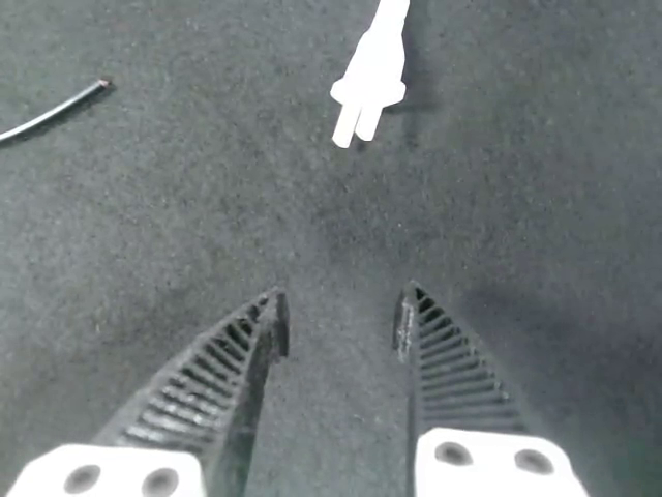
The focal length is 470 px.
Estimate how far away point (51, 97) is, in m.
0.17
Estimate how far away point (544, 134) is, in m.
0.14
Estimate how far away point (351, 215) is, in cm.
15.1
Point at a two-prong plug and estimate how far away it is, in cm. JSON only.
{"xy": [370, 76], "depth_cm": 14.2}
